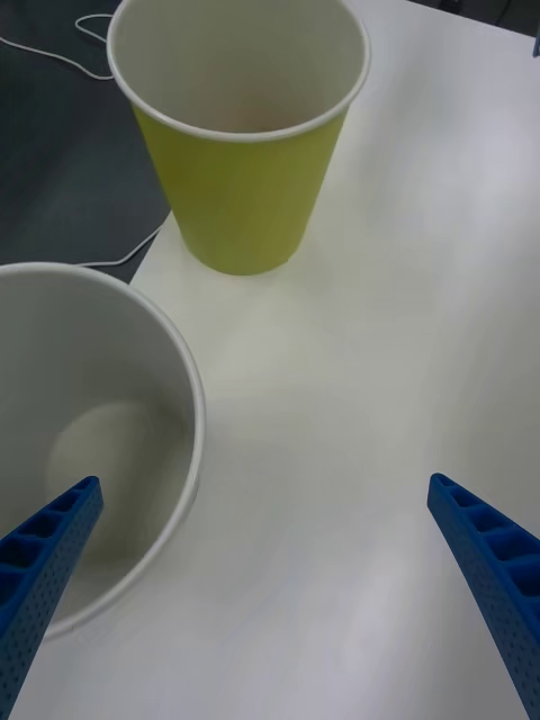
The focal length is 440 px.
Looking at this photo, is the green bin located at (241, 169) farther from the camera than the gray bin located at (100, 451)?
No
Let me know whether the spot at (262, 393) is farther from the camera than 1200 millimeters.
No
how far away is the spot at (383, 349) from the camera in this shot
[millimetres]
520 millimeters
Tell me the distance from the camera to the spot at (288, 192). [millimetres]
401 millimeters
200 millimeters: is the spot at (309, 631) farther than that from the camera?
Yes
How far is the spot at (36, 24) from where the picture was taken? [millimetres]
1861 millimeters
